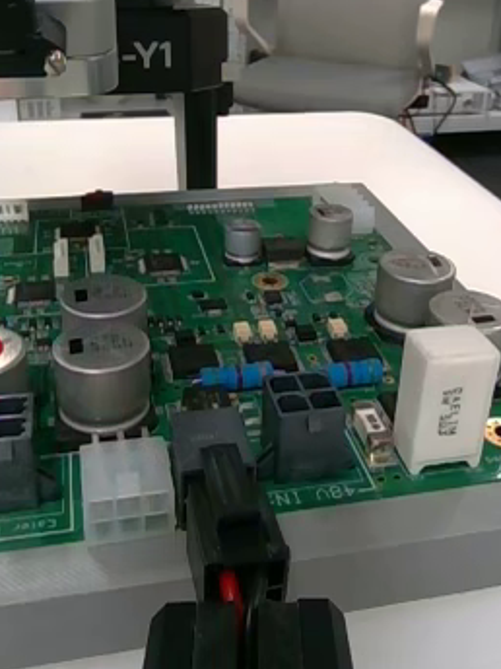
Prompt: Which one is deeper in the image, the surface at [484, 234] or the surface at [303, 119]? Use a full sentence.
Response: Of the surface at [303, 119] and the surface at [484, 234], the one farther from the camera is the surface at [303, 119].

Prompt: Looking at this photo, what's the depth of the black socket near [210, 436]? Use a full sentence.
Response: The distance between the lens and the black socket near [210, 436] is 13.1 cm.

Prompt: Tell me whether the surface at [301, 88] is closer to the camera than the surface at [107, 281]. Return a boolean.
Response: False

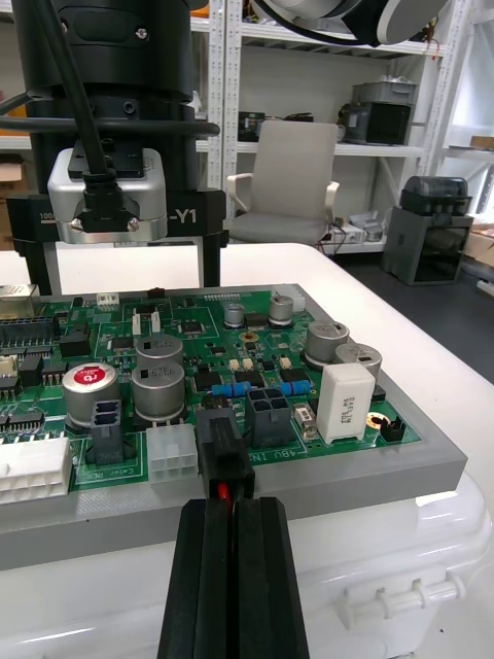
Prompt: Which one is deeper in the image, the black plug near [227, 463] or the surface at [479, 215]? Use a full sentence.
Response: Of the surface at [479, 215] and the black plug near [227, 463], the one farther from the camera is the surface at [479, 215].

Prompt: Looking at this photo, what's the depth of the surface at [35, 90]? Use a full sentence.
Response: The distance between the lens and the surface at [35, 90] is 20.3 cm.

Prompt: Tell me whether the surface at [239, 152] is closer to the camera than the surface at [423, 394]. Return a boolean.
Response: False

